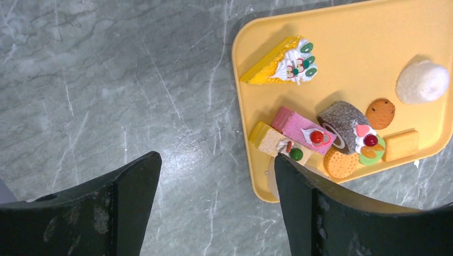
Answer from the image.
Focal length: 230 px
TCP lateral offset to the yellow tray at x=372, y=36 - right: 18.0 centimetres
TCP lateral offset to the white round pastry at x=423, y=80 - right: 24.6 centimetres
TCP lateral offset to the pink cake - right: 9.0 centimetres
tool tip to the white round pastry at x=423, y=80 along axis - 14.4 centimetres
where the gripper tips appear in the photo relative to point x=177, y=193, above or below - above
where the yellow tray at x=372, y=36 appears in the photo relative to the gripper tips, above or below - above
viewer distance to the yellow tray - 27.4 centimetres
